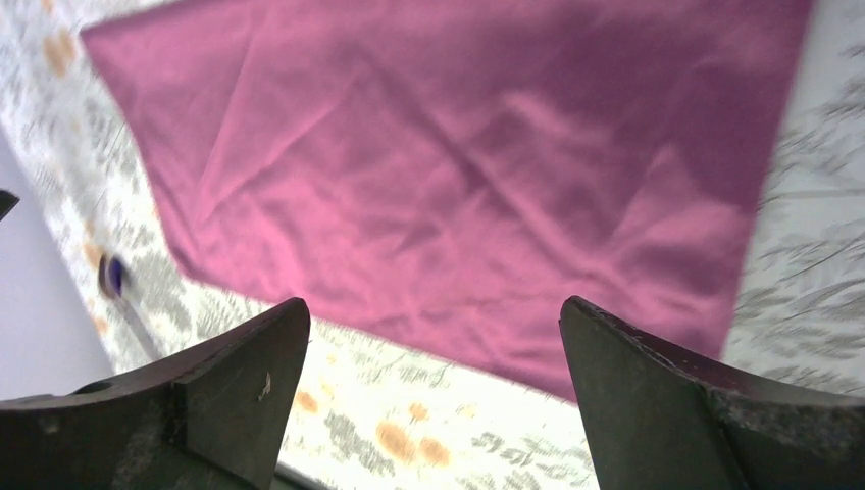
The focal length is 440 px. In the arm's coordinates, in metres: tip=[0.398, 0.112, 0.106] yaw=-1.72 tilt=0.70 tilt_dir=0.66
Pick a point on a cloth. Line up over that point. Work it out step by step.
Cloth: pixel (440, 163)
Spot straight below the gripper: (540, 216)
Error right in the image ~ -0.061 m
Error up in the image ~ 0.021 m
Image right, in the arm's axes = (cos(yaw), sin(yaw)) = (cos(-1.72), sin(-1.72)) = (-0.149, -0.989)
Image up, in the arm's axes = (-sin(yaw), cos(yaw)) = (0.989, -0.149)
Move = error right * image right + error up * image up = -0.061 * (-0.149, -0.989) + 0.021 * (0.989, -0.149) = (0.030, 0.057) m
Goal = tip + move = (0.398, 0.112) + (0.030, 0.057) = (0.428, 0.169) m
Distance to move = sqrt(0.030**2 + 0.057**2) = 0.064 m
Already lined up (within 0.02 m)? 0.064 >= 0.02, so no
